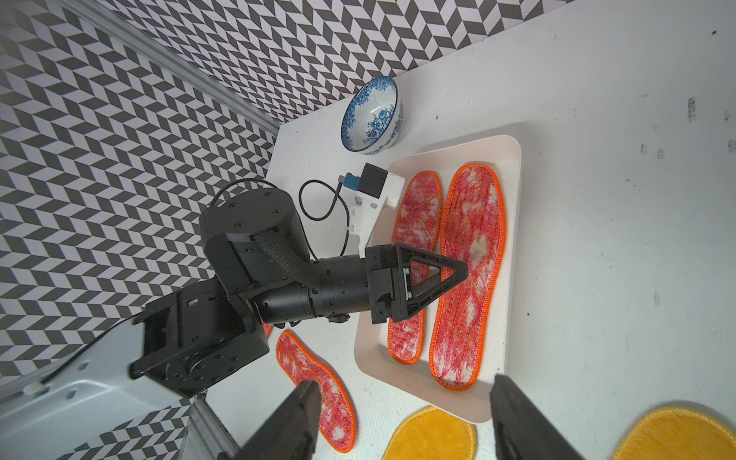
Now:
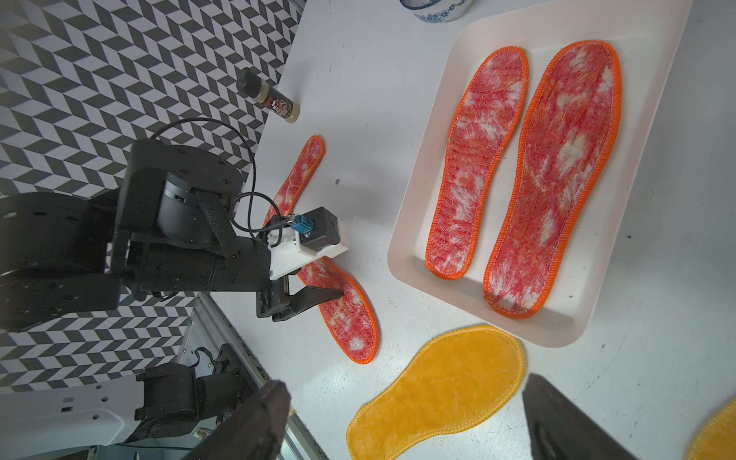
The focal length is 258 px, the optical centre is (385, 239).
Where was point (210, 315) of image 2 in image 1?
[205, 422]
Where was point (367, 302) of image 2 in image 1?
[344, 390]
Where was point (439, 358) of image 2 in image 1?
[409, 440]
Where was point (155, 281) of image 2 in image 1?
moved
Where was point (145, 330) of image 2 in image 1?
[141, 451]
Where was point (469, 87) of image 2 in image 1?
[403, 201]
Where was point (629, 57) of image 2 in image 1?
[503, 176]
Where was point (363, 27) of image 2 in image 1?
[324, 150]
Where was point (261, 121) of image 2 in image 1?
hidden
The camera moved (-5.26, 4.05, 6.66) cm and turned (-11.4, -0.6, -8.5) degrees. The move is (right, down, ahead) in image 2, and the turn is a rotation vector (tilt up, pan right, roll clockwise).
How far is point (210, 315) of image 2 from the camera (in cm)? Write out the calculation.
In image 1: (205, 422)
Lens distortion: small, but non-square pixels can throw off triangulation
Estimated depth ≈ 57.9 cm
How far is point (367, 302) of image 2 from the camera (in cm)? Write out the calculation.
In image 1: (344, 390)
Lens distortion: small, but non-square pixels can throw off triangulation
Estimated depth ≈ 33.0 cm
